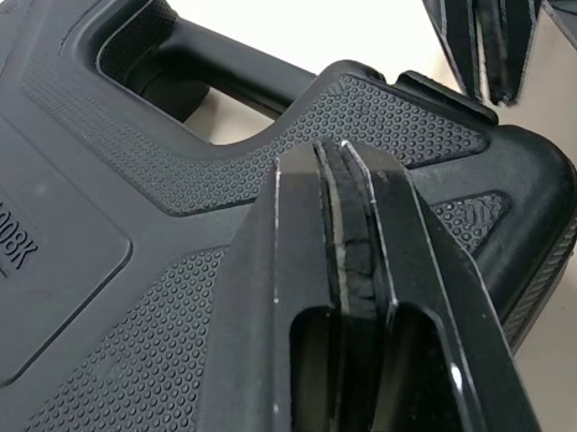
Q1. Out of the point at x=102, y=116 and the point at x=159, y=328, which is closer in?
A1. the point at x=159, y=328

Q2. For my depth test, please say which of the point at x=86, y=225 and the point at x=395, y=211 is the farther object.
A2. the point at x=86, y=225

Q3. What's the range from the camera to the point at x=406, y=297?
A3. roughly 5.6 centimeters

Q4. Is it the case that the point at x=562, y=193 is closer to the camera than the point at x=406, y=234? (yes/no)
A4. no

